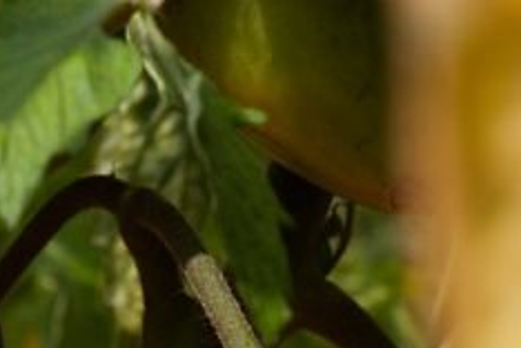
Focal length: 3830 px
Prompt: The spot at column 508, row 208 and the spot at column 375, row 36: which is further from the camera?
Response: the spot at column 375, row 36

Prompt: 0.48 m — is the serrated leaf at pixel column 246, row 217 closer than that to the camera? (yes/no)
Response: no

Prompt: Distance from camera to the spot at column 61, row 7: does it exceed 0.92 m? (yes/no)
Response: no

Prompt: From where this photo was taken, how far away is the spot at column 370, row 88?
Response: about 0.710 m

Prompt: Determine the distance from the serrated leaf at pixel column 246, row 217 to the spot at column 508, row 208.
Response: about 0.226 m

